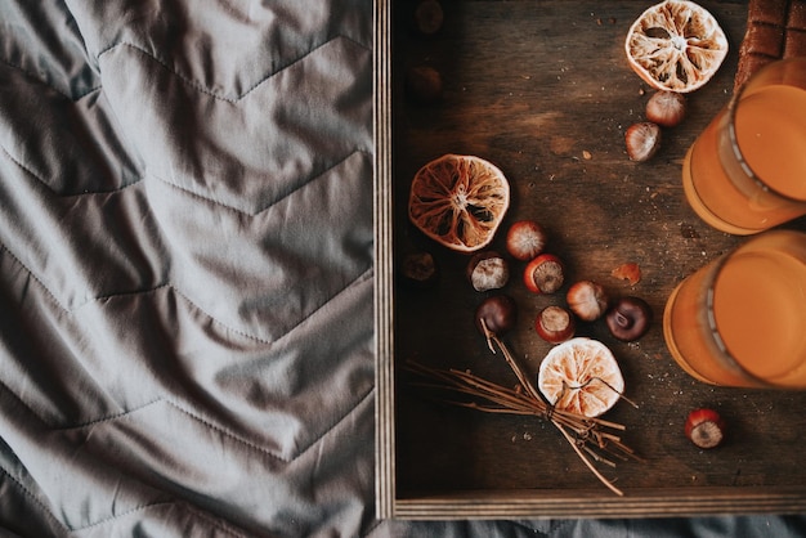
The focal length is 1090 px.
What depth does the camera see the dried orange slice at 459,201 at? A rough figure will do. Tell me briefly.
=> The camera is 60 centimeters from the dried orange slice at 459,201.
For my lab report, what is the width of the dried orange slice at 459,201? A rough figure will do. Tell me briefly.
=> Probably around 6 centimeters.
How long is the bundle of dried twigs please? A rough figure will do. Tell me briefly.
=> I'd say 13 centimeters.
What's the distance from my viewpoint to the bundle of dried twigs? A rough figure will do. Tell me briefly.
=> 58 centimeters, roughly.
